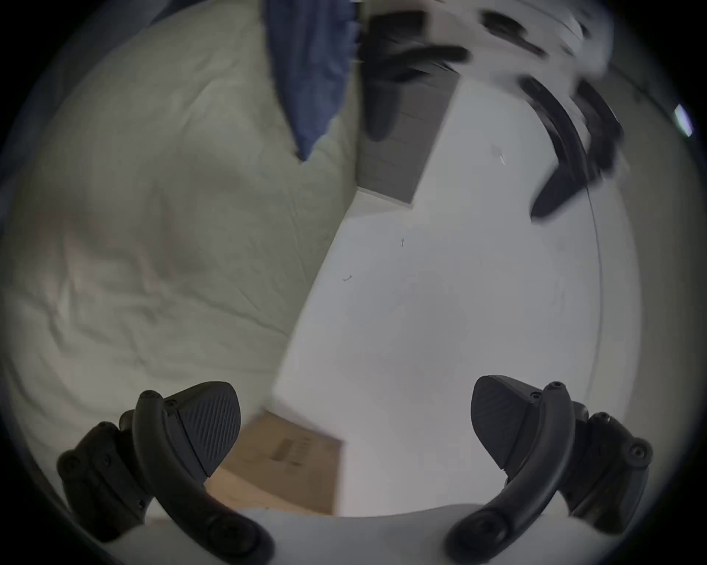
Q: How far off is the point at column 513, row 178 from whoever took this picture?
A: Estimated at 143.4 cm.
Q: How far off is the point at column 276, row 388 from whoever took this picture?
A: Estimated at 105.1 cm.
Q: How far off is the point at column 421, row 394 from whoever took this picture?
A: Estimated at 104.3 cm.
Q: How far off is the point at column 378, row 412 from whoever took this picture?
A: Estimated at 102.4 cm.
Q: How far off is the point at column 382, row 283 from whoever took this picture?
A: Estimated at 119.8 cm.
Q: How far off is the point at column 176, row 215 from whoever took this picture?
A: Estimated at 22.7 cm.
